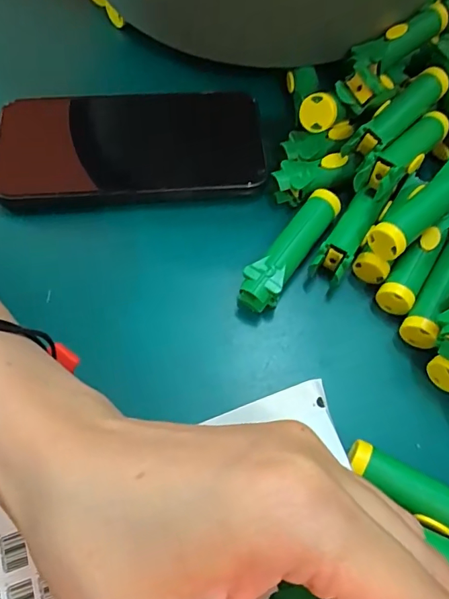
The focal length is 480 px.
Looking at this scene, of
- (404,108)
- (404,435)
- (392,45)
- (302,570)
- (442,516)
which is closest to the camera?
(302,570)

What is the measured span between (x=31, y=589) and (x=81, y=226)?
193mm

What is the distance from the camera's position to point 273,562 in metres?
0.104

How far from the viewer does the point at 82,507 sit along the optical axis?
0.388 feet

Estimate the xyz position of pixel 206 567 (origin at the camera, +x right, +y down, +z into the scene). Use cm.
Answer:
(-0.4, 6.0, 10.6)

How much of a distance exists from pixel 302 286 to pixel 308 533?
18.4cm

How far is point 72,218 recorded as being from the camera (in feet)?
0.948

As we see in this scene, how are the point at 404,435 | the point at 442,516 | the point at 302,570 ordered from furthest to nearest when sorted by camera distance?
the point at 404,435 → the point at 442,516 → the point at 302,570

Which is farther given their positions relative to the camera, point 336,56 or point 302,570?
point 336,56

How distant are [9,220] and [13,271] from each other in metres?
0.035

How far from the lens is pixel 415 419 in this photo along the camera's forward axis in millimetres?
250

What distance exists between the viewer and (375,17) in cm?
29.7

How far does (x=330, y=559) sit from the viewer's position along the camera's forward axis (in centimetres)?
10.2

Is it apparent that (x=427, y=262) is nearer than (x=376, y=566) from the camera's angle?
No

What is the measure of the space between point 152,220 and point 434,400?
7.44 inches

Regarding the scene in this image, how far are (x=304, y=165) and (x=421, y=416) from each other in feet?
0.511

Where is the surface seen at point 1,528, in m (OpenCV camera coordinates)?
(-0.098, 0.100, 0.206)

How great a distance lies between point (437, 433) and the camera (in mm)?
245

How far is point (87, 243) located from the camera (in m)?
0.299

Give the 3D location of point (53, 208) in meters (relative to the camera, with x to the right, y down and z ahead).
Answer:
(-0.100, -0.053, 0.284)

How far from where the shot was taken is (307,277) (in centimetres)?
27.4

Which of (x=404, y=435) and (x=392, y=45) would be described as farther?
(x=392, y=45)

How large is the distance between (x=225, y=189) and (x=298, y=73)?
105 millimetres
